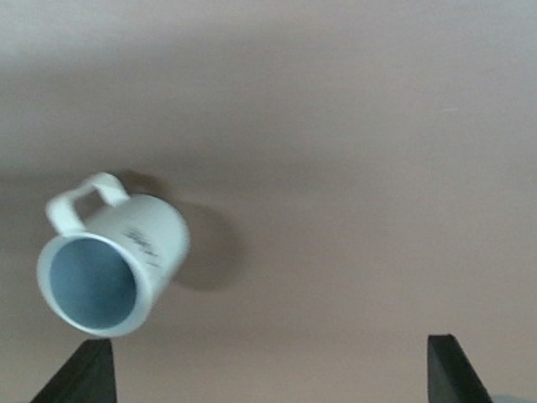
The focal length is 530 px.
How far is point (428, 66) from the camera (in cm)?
41.0
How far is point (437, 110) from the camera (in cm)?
41.9
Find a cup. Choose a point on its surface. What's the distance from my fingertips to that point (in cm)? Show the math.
Where the fingertips would meet: pixel (274, 344), depth ~ 16.4 cm
Cup: pixel (108, 266), depth ~ 43.4 cm
Forward = object depth - fingertip depth = 43.4 - 16.4 = 27.0 cm
Right of the fingertips ~ -15.4 cm
Down from the fingertips ~ 3.5 cm
Total distance = sqrt(forward**2 + right**2 + down**2) = sqrt(27.0**2 + (-15.4)**2 + 3.5**2) = 31.3 cm
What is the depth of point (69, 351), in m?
0.528
